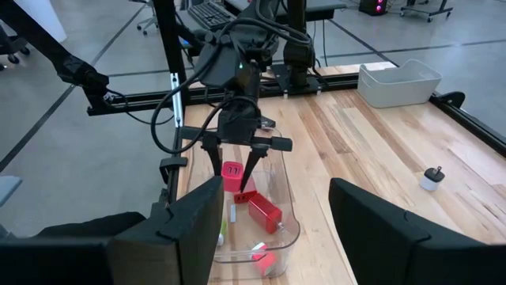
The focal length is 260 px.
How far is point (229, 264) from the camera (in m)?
0.41
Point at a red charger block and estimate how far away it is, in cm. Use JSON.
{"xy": [266, 213], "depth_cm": 42.5}
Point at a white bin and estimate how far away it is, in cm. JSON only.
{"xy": [401, 86], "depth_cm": 70.0}
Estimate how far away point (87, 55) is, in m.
3.38
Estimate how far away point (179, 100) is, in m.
0.71
